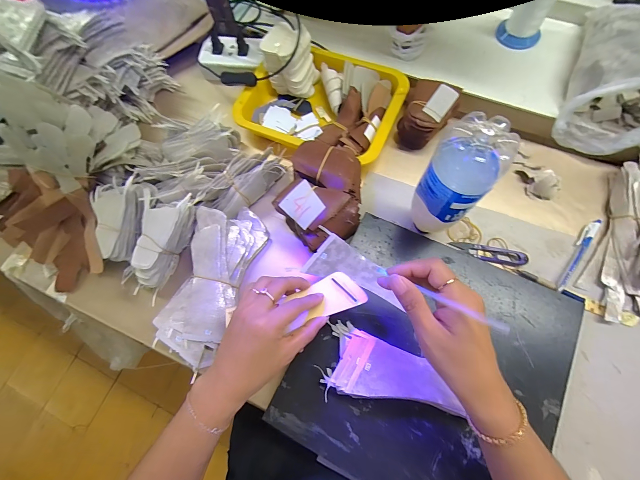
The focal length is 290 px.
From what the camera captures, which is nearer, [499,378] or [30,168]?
[499,378]

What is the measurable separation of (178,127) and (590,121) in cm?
62.8

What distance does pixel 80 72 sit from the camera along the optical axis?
43.4cm

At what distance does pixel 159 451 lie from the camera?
270 mm

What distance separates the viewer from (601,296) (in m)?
0.381

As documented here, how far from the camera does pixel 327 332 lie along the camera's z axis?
37.7 centimetres

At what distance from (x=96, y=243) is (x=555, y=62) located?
0.765m

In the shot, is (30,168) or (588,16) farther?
(588,16)

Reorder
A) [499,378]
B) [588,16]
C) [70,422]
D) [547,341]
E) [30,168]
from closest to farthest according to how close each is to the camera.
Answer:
[499,378]
[547,341]
[30,168]
[588,16]
[70,422]

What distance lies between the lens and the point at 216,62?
521 mm

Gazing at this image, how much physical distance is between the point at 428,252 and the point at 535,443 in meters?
0.224

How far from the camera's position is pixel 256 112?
1.680 ft

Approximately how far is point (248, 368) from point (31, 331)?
56.78 inches

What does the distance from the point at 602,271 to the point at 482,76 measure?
0.357 metres

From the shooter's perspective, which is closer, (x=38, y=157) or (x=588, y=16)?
(x=38, y=157)

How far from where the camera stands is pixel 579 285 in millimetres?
389

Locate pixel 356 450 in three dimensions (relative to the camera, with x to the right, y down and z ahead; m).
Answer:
(0.041, 0.241, 0.329)

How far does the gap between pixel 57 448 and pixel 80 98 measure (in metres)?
1.293

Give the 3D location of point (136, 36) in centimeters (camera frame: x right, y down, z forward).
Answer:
(-34.4, -38.3, 54.1)

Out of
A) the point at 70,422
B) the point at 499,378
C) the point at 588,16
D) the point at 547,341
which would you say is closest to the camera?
the point at 499,378

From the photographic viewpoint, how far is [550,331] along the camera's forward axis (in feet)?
1.166

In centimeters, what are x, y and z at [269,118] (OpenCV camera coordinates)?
(-8.9, -21.3, 50.6)

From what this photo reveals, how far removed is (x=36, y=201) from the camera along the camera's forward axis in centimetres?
39.9
